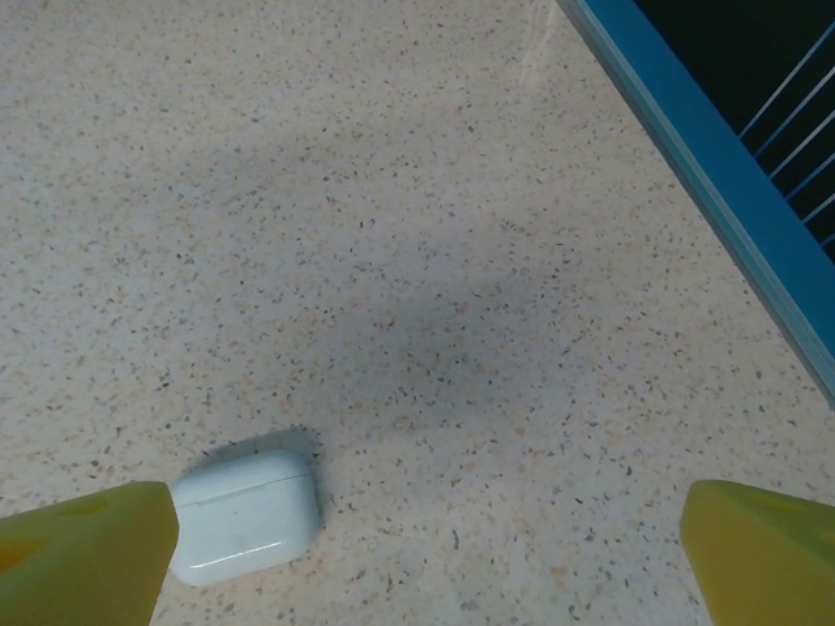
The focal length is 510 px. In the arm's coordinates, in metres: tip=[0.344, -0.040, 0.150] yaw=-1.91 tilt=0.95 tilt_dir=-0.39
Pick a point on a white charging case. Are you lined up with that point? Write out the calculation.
White charging case: at (247, 514)
Spot straight below the gripper: (406, 555)
Gap right in the picture ≈ -0.063 m
Gap up in the picture ≈ 0.013 m
Picture right, in the arm's axes = (cos(yaw), sin(yaw)) = (cos(-1.91), sin(-1.91)) = (-0.333, -0.943)
Picture up, in the arm's axes = (-sin(yaw), cos(yaw)) = (0.943, -0.333)
Move = gap right · picture right + gap up · picture up = -0.063 · (-0.333, -0.943) + 0.013 · (0.943, -0.333) = (0.033, 0.055) m
Target = tip + move = (0.344, -0.040) + (0.033, 0.055) = (0.377, 0.015) m
Length of the move = √(0.033² + 0.055²) = 0.064 m
Lined up (within 0.02 m)? 0.064 ≥ 0.02, so no
